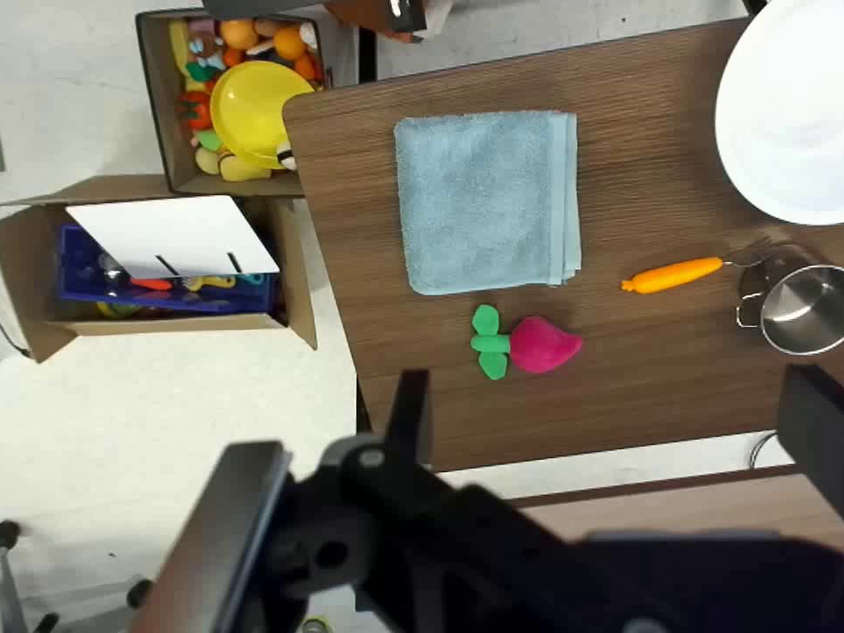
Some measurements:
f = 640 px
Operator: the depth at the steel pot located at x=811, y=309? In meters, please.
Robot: Roughly 0.642 m.
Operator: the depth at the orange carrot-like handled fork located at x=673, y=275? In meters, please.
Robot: Roughly 0.647 m.
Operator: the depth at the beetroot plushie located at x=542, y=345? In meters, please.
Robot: Roughly 0.658 m.
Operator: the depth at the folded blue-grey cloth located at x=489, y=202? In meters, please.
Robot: Roughly 0.612 m.
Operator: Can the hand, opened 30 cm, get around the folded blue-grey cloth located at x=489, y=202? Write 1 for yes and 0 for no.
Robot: 1
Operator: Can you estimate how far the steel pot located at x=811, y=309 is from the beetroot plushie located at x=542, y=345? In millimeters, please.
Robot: Straight line: 269 mm.
